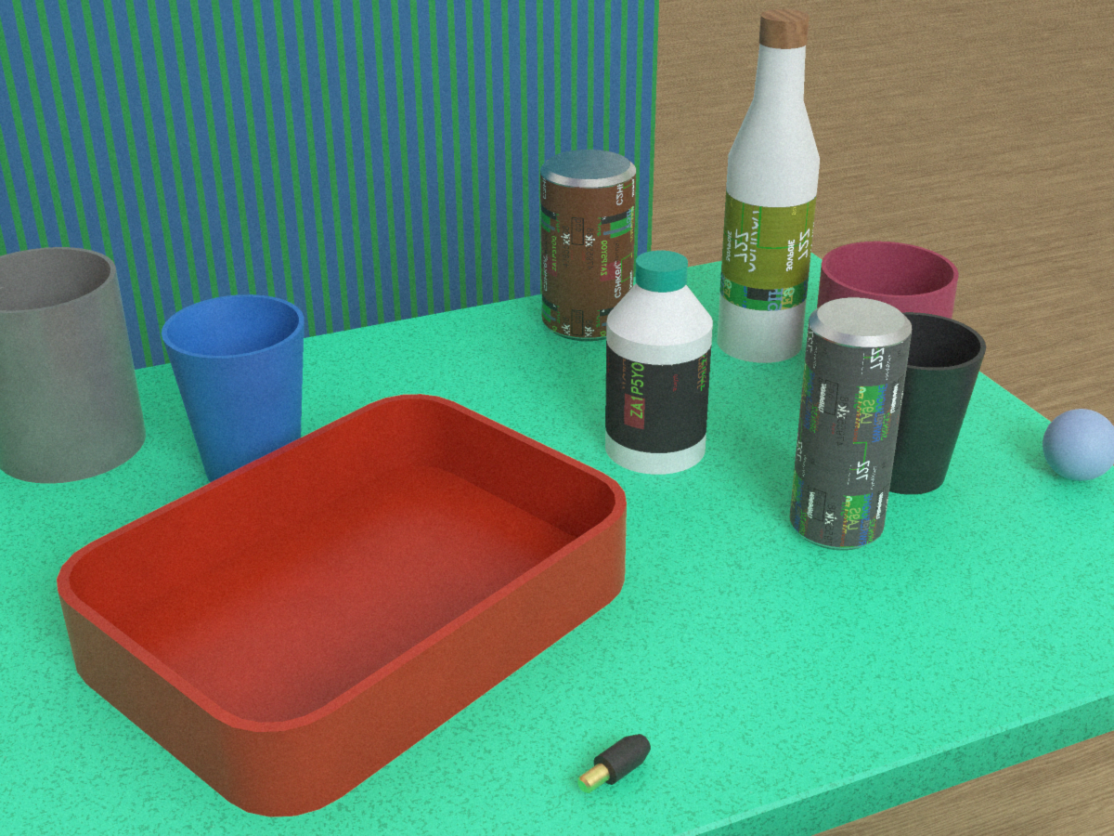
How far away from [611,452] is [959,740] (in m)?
0.289

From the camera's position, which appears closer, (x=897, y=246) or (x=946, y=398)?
(x=946, y=398)

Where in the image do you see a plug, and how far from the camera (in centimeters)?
[615, 763], 61.4 centimeters

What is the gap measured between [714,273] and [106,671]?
0.595 meters

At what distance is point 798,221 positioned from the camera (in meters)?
0.910

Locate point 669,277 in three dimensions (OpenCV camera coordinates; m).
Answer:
(0.064, -0.080, 0.790)

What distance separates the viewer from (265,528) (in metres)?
0.777

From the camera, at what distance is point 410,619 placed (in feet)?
2.351

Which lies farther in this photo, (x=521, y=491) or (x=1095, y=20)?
(x=1095, y=20)

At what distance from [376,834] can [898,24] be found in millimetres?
4103

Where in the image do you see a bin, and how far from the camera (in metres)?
[342, 596], 0.733 metres

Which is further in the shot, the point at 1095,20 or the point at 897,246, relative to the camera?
the point at 1095,20

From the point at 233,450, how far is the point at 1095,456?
501 mm

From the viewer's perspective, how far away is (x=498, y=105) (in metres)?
1.291

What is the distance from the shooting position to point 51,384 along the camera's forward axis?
801mm

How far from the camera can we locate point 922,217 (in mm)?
2962

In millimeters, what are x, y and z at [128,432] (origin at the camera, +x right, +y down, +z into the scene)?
(-263, 9, 850)

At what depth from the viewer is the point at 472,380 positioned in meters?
0.940

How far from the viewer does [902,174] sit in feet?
10.446
